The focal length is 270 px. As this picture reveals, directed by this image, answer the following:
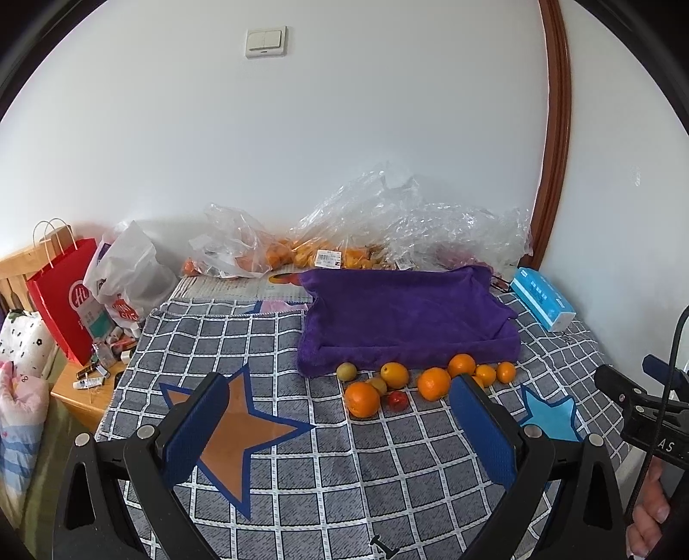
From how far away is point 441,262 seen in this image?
53.6 centimetres

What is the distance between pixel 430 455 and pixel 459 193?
23.59 inches

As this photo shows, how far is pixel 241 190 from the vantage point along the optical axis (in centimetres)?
53.6

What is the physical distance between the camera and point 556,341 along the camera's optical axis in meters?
0.38

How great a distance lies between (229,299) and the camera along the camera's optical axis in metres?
0.44

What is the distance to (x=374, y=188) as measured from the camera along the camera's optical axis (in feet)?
1.62

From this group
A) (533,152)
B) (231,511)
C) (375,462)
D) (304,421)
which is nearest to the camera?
(231,511)

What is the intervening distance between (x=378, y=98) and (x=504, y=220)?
0.43 metres

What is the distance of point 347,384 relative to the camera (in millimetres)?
319

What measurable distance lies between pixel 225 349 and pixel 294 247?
10.86 inches

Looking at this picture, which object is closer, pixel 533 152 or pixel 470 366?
pixel 470 366

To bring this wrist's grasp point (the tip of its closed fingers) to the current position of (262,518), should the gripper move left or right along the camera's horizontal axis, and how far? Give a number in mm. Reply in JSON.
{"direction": "left", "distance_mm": 70}

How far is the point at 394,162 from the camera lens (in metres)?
0.54

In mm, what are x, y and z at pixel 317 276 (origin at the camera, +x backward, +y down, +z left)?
(-461, -41, 41)

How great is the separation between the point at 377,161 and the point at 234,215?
34.0cm

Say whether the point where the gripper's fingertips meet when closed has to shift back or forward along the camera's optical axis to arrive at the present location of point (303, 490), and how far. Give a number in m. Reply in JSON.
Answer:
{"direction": "forward", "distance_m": 0.072}

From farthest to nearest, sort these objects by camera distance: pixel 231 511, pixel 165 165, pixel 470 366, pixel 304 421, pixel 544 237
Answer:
pixel 544 237, pixel 165 165, pixel 470 366, pixel 304 421, pixel 231 511

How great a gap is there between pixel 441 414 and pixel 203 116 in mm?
707

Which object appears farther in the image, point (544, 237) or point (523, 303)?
point (544, 237)

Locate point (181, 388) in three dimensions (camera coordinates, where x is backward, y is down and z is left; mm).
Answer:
(-276, 112, 200)

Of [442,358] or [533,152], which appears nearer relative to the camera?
[442,358]

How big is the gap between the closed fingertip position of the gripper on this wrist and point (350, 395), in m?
0.16

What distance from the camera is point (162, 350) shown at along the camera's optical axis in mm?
320

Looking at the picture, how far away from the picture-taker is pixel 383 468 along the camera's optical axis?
0.22m

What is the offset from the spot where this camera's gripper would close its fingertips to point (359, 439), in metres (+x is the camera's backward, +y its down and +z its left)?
(-0.125, 0.114, -0.021)

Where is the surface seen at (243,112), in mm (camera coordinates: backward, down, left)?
(-438, -405, 211)

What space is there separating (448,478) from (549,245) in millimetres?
754
